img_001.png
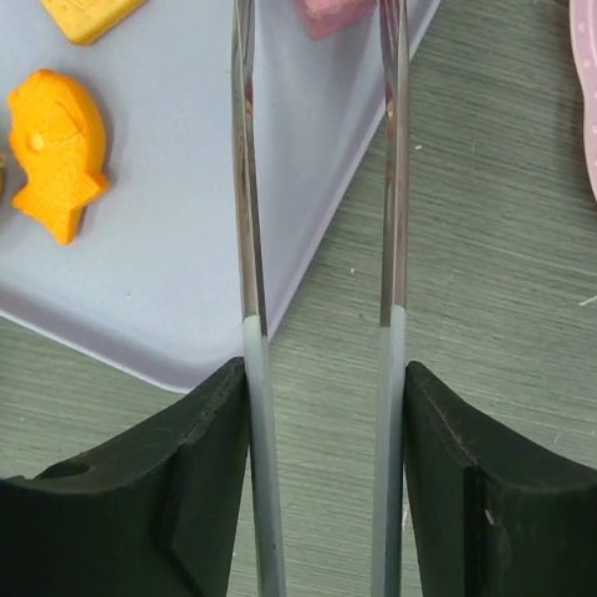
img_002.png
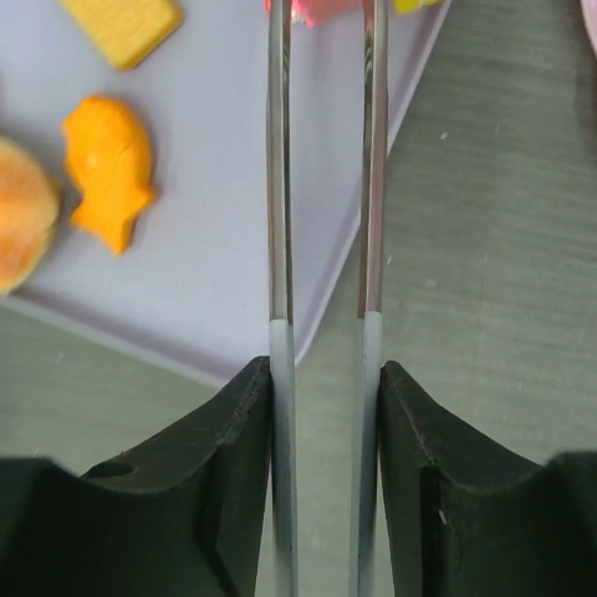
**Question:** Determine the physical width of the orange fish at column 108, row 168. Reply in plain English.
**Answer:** The width across the orange fish at column 108, row 168 works out to 3.5 cm.

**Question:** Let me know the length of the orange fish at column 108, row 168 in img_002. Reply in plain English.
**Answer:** The longest visible dimension of the orange fish at column 108, row 168 in img_002 is 6.5 cm.

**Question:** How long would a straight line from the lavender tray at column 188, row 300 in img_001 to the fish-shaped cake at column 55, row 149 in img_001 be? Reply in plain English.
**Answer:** As the crow flies, the lavender tray at column 188, row 300 in img_001 to the fish-shaped cake at column 55, row 149 in img_001 is 7.7 cm.

